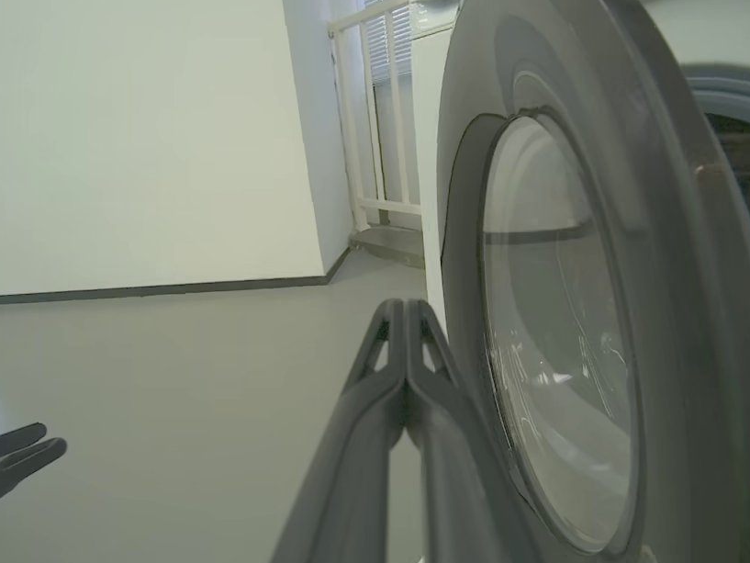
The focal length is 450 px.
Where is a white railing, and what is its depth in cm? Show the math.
Location: (376, 200)
Endpoints: (367, 6), (380, 210)
Size in pixels = √((380 − 367)² + (210 − 6)²) = 204 px
True size ≈ 81.3 cm
Depth = focal length × true size ÷ size in pixels = 450 × 81.3 ÷ 204 = 179.3 cm
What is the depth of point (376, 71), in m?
1.77
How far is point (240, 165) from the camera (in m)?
1.57
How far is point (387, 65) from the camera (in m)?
1.73
